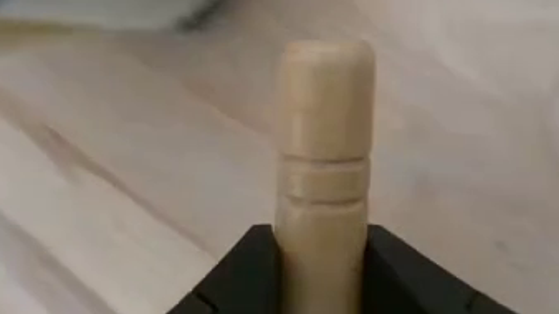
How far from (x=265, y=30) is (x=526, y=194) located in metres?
0.097

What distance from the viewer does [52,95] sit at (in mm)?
221

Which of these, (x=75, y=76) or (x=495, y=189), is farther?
(x=75, y=76)

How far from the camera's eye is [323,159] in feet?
0.282

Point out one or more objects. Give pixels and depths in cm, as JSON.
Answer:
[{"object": "wooden-handled trowel", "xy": [321, 185], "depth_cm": 8.7}]

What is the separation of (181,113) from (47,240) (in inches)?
3.44

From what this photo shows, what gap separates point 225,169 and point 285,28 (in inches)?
2.10

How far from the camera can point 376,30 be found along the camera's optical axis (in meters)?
0.168

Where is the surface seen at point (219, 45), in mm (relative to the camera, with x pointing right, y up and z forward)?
(-22, 40, 190)

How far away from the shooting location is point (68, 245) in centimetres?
22.2

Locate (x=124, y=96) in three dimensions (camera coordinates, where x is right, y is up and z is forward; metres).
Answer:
(-0.061, 0.024, 0.207)

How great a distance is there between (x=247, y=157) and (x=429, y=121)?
6.3 centimetres

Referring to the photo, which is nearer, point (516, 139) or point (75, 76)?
point (516, 139)

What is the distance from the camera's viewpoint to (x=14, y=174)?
0.232 meters

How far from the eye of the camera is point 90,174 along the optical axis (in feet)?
0.707

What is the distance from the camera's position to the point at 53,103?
22.1 centimetres

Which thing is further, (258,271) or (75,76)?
(75,76)

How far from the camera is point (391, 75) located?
167 mm
